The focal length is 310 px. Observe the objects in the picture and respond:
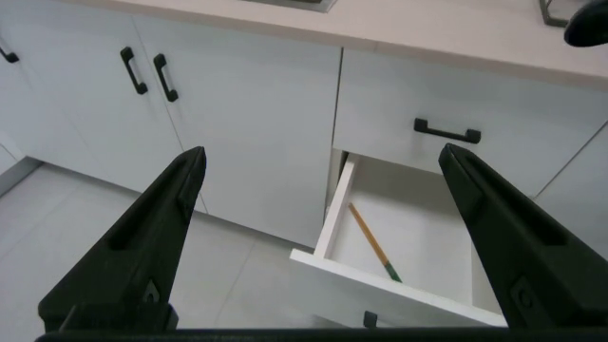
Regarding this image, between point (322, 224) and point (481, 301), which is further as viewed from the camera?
point (322, 224)

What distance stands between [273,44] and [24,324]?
1.049m

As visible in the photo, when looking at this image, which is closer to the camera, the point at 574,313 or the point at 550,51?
the point at 574,313

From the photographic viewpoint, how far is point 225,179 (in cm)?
82.6

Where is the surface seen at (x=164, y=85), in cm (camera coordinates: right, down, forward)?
(-27.3, -17.6, 62.0)

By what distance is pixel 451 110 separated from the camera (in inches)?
19.31

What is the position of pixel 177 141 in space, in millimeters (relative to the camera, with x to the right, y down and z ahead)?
(-310, -82, 775)

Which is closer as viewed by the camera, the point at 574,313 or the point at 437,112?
the point at 574,313

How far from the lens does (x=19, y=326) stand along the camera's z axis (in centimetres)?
88.1

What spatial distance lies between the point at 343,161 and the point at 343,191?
0.097 m

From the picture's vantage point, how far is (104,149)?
922 mm

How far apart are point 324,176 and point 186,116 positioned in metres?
0.337

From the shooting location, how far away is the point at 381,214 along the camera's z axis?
0.734m

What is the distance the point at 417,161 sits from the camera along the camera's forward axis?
58.4 centimetres

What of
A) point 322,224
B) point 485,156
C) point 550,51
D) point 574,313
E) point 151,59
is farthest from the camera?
point 322,224

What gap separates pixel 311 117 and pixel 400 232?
13.27 inches

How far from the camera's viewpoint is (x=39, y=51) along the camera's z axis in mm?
712

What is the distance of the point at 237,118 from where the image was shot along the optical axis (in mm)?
651

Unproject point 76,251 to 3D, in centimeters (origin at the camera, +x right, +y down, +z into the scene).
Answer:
(-73.8, 25.3, 101.5)

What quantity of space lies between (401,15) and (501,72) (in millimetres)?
182

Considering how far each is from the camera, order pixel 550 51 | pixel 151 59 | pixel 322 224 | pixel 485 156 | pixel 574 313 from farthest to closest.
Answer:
pixel 322 224
pixel 151 59
pixel 485 156
pixel 550 51
pixel 574 313

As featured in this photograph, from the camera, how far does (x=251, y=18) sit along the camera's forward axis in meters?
0.479

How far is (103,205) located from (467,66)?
119.7cm
